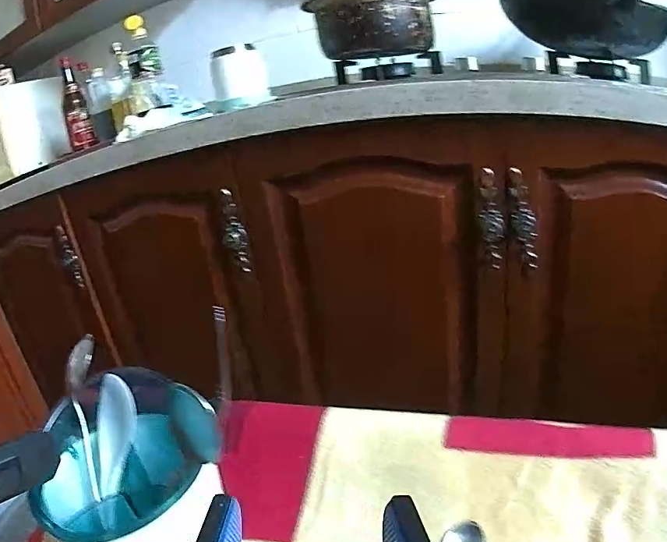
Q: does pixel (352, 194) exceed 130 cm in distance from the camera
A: No
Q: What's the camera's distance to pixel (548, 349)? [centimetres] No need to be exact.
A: About 71 cm
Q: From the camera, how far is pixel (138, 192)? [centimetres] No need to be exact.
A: About 81 cm
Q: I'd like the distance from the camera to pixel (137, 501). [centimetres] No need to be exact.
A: About 24 cm
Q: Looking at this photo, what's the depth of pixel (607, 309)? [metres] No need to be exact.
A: About 0.65 m
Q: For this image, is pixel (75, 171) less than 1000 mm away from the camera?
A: Yes
